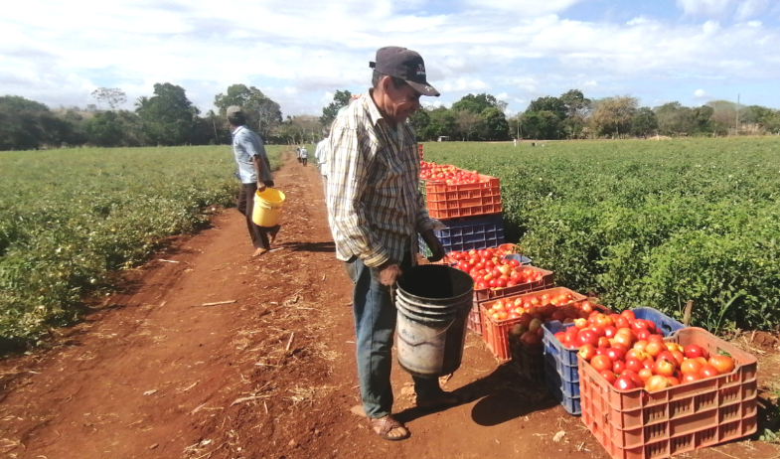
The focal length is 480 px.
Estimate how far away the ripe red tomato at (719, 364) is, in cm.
288.6
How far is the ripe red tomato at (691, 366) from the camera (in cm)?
294.6
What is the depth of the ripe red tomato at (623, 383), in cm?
285.5
